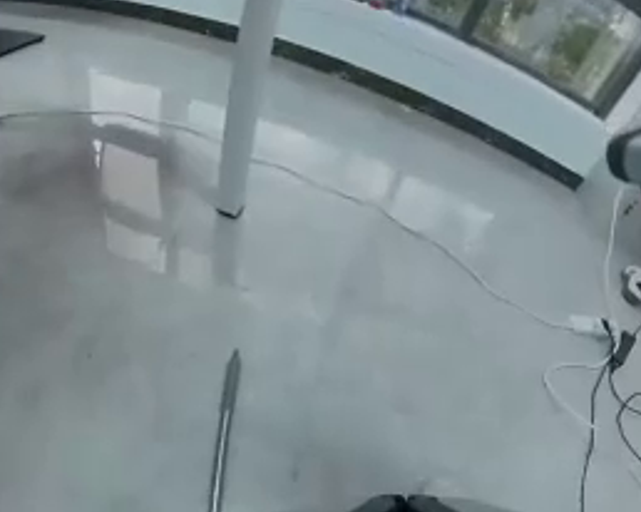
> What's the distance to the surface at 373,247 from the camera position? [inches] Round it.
36 inches
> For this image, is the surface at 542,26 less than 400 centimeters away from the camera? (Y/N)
Y
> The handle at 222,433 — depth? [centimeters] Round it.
50 centimeters
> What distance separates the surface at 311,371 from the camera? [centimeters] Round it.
62 centimeters
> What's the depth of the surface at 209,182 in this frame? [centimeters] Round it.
94 centimeters
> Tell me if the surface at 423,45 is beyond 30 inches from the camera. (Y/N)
Y
